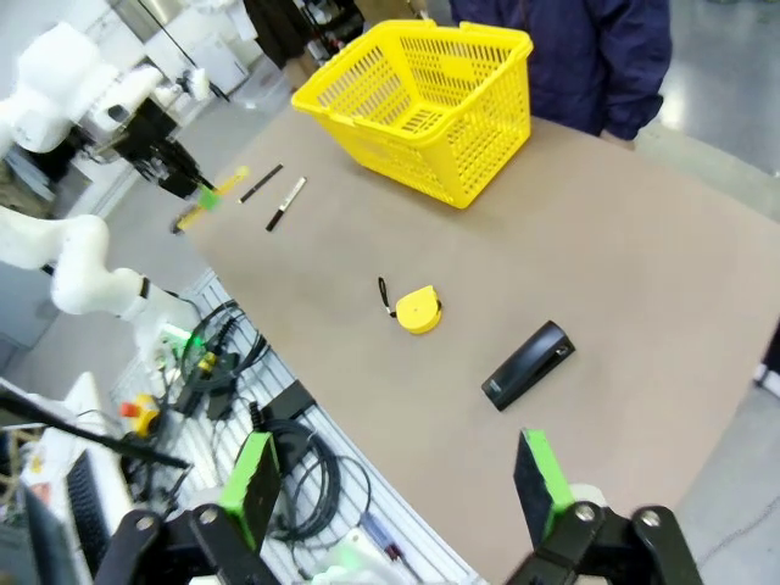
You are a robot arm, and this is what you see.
In the photo, is the black stapler right or left of the tape measure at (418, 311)?

Right

If the black stapler at (549, 346) had to go to where the basket at (423, 100) is, what would the move be in the camera's left/right, up/down and forward/back directions?

Left by 108mm; up by 456mm; forward by 364mm

Up or down in the image: which way must the tape measure move to reach the basket at (423, 100)?

Up

